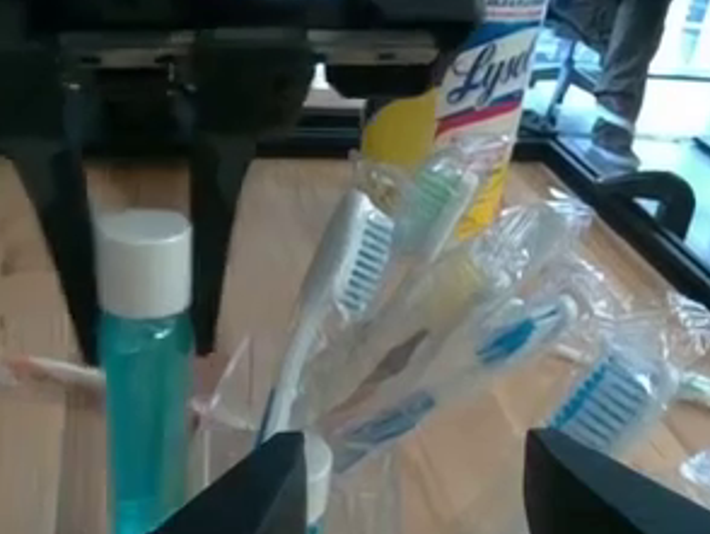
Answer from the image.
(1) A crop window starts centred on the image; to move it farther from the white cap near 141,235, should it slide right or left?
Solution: Right
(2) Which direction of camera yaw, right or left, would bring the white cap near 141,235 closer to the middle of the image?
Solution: Left
